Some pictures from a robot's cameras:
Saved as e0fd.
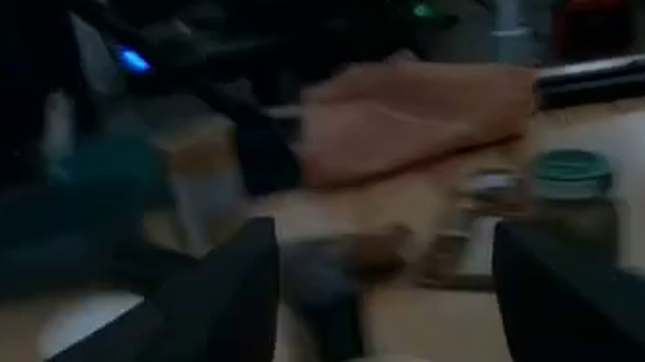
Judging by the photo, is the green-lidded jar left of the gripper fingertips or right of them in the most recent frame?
Right.
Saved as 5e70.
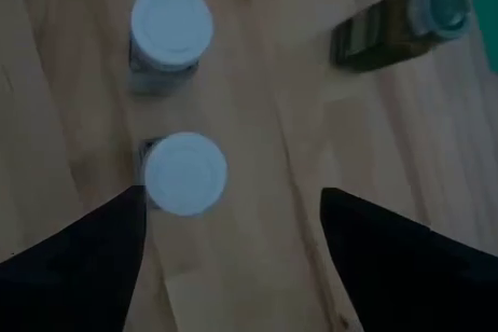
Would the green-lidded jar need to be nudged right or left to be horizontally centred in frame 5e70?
Left.
